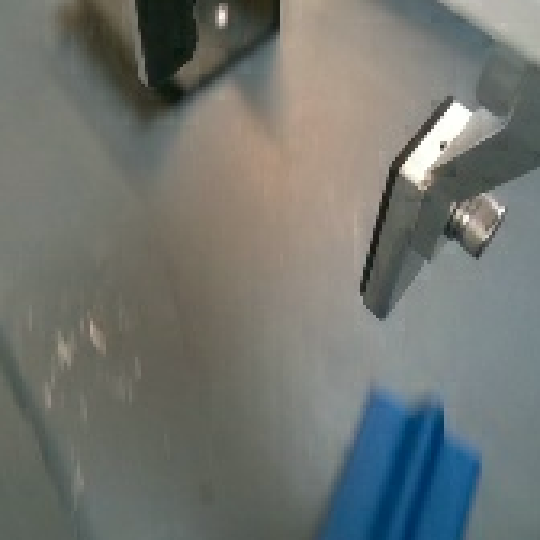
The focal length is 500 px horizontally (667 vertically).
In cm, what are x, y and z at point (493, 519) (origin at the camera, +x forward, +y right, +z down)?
(20.4, 8.8, 7.4)

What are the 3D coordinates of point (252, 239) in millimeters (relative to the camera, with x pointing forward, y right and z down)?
(262, -9, -12)

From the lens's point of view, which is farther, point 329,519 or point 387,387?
point 387,387

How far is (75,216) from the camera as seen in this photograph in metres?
0.265

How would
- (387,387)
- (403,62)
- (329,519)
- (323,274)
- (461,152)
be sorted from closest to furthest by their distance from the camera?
(461,152) < (329,519) < (387,387) < (323,274) < (403,62)

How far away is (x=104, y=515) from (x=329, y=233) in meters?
0.147

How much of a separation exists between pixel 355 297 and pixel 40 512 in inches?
6.06

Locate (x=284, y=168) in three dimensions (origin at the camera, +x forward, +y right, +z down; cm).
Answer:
(28.4, 0.8, -4.3)

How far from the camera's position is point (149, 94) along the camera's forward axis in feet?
1.009

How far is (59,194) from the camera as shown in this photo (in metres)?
0.272

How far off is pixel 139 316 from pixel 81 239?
0.050 metres

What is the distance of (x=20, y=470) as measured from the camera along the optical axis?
0.189 m

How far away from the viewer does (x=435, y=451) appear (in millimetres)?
182

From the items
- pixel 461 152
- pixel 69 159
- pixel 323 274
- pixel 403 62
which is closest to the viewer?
pixel 461 152

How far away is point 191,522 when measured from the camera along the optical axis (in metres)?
0.200

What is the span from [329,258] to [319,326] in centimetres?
3.0

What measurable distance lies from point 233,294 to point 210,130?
3.47 inches

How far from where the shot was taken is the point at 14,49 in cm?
32.5

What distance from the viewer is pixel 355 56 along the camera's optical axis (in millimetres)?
328

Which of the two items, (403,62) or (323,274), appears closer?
(323,274)

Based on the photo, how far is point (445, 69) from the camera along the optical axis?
0.324 metres

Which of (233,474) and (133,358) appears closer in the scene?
(233,474)

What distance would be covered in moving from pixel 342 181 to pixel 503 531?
147mm
